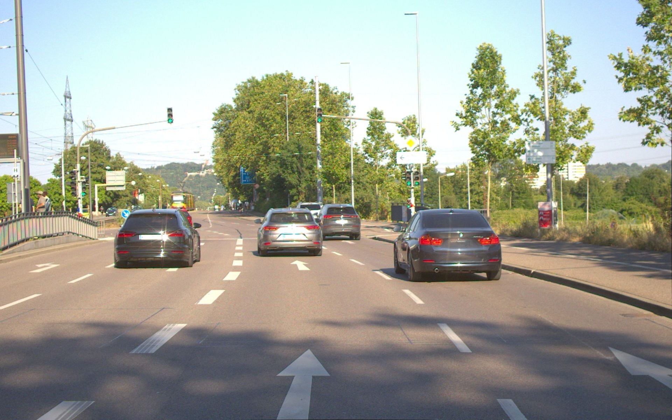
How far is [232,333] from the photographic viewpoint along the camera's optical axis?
1430 cm

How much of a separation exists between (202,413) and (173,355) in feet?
11.5

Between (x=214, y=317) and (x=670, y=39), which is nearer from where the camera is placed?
(x=214, y=317)

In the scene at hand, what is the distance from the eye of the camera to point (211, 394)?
31.9 feet

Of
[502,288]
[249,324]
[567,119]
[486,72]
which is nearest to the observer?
[249,324]

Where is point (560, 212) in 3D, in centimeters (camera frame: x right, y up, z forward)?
(756, -22, 3989)

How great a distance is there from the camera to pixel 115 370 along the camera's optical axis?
11140mm

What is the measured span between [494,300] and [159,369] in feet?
28.5

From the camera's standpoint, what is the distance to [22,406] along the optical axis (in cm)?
928

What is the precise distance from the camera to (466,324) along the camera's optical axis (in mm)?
15269

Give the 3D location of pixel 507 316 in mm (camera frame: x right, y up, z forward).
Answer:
(2344, -1486, 16162)

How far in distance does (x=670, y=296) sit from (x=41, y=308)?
30.6 feet

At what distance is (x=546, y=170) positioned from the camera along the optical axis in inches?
1772

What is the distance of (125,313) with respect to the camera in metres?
16.9

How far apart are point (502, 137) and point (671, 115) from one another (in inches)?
933

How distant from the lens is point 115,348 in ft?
42.1

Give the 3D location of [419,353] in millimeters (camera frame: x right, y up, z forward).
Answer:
(888, -1511, 12361)

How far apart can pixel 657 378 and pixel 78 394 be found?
5.00m

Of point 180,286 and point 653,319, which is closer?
point 653,319

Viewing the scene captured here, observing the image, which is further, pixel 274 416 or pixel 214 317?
pixel 214 317

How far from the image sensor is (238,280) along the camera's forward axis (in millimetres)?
23684

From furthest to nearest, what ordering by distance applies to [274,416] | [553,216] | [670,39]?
1. [553,216]
2. [670,39]
3. [274,416]

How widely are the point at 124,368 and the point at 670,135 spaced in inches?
883
